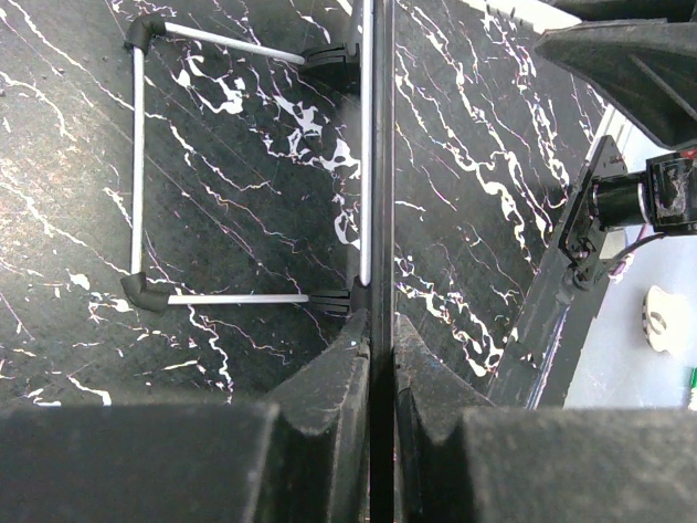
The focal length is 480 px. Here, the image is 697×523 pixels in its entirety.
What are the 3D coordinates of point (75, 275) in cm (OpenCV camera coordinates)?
(-13.1, 0.7, 24.1)

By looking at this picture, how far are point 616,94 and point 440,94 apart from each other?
0.746 feet

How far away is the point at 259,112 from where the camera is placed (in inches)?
12.01

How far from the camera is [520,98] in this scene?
482 mm

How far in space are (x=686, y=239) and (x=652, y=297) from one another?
20.2cm

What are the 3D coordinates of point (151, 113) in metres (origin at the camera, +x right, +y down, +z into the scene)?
(-0.106, -0.080, 0.267)

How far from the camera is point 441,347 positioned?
39.0cm

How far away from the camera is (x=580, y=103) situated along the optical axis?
560 mm

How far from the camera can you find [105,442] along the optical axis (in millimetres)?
33

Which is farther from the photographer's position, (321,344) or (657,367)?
(657,367)

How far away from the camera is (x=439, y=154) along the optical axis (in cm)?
40.2

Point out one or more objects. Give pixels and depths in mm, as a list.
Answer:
- board (381, 159): 118 mm

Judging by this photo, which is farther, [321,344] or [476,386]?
[476,386]

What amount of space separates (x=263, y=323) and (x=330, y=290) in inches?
2.11

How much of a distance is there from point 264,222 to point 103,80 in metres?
0.112

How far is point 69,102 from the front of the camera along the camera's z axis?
244 mm

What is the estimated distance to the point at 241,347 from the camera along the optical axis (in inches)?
11.33

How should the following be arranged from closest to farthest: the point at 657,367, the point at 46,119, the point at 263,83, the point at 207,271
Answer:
the point at 46,119, the point at 207,271, the point at 263,83, the point at 657,367
